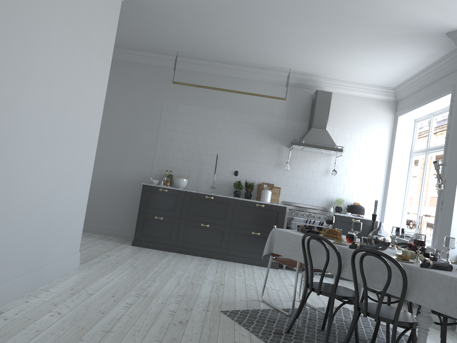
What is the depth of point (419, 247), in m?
2.91
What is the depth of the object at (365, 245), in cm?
323.0
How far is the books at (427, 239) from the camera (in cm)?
559.0
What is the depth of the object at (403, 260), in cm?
291.1
